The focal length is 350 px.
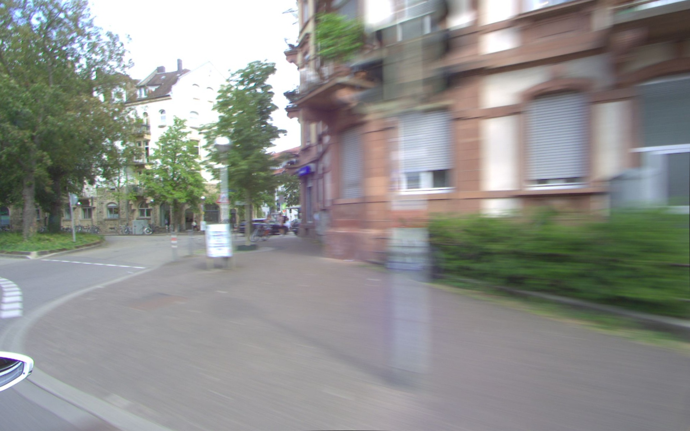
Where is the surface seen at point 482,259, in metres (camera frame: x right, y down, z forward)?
(2.39, 0.63, 6.14)

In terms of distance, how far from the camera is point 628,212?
5.18 m

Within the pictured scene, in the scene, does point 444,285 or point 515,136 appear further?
point 515,136

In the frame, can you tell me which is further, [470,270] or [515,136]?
[515,136]

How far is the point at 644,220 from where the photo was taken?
4.25 metres

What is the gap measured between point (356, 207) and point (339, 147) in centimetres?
201

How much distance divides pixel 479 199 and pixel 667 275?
4.55 meters

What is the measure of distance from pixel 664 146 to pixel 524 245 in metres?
4.29

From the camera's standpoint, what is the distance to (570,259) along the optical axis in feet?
16.0

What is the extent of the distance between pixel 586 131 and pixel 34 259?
18491 millimetres

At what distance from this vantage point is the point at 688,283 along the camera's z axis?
12.1 ft

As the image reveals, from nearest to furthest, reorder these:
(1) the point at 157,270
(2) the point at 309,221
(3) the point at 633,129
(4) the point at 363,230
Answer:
(3) the point at 633,129, (4) the point at 363,230, (1) the point at 157,270, (2) the point at 309,221

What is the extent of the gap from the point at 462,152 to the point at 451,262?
2.98 meters

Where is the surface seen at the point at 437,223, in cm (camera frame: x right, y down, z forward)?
(180, 4, 688)

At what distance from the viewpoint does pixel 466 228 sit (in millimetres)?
6782

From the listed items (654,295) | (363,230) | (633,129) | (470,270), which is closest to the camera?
(654,295)

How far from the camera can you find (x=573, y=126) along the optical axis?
25.2ft

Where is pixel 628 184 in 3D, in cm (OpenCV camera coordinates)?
(435, -55, 544)

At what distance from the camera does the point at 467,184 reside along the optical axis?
8.39m

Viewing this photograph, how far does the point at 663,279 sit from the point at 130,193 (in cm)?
4582

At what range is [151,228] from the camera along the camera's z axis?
124 feet

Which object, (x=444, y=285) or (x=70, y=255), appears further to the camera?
(x=70, y=255)

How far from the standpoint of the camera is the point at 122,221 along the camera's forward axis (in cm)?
4492
